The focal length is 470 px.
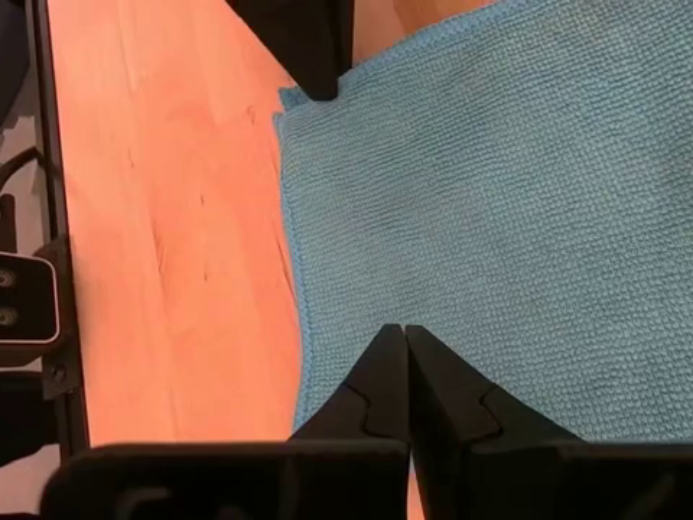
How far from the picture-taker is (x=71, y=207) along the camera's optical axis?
25.7 centimetres

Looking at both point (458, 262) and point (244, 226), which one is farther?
point (244, 226)

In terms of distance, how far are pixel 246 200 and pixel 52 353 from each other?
0.411 feet

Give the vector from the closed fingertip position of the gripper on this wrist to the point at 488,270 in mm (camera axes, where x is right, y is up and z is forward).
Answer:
(31, 16, 42)

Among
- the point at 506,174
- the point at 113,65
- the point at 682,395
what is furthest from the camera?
the point at 113,65

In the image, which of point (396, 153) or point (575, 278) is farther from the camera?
point (396, 153)

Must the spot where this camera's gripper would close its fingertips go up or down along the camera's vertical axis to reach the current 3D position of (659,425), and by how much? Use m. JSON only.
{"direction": "down", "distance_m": 0.025}

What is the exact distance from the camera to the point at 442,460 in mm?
73

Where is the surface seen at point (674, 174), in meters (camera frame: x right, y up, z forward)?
(0.095, 0.025, 0.130)

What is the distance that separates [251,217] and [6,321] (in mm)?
117

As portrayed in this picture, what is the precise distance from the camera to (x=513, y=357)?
0.466 ft

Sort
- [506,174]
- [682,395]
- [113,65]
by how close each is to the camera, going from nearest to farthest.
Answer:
[682,395] < [506,174] < [113,65]

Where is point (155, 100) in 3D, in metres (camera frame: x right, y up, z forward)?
(-0.097, 0.081, 0.243)

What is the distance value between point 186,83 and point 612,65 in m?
0.187

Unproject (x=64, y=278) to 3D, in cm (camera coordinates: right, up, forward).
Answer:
(-14.2, -0.9, 24.2)

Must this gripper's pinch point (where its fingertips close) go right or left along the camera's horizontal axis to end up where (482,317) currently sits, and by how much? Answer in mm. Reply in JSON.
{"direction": "right", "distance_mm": 28}

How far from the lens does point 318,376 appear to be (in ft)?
0.562

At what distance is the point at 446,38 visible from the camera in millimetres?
172

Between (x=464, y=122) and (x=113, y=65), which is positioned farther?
(x=113, y=65)

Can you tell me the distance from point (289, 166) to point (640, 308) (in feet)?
0.447

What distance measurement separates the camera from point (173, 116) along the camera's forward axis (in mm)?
234

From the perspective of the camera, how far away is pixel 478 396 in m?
0.070

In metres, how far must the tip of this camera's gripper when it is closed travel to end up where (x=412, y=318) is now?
0.052

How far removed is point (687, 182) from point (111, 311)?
0.237m

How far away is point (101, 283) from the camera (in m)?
0.235

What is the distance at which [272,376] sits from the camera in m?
0.181

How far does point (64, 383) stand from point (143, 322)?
2.12 inches
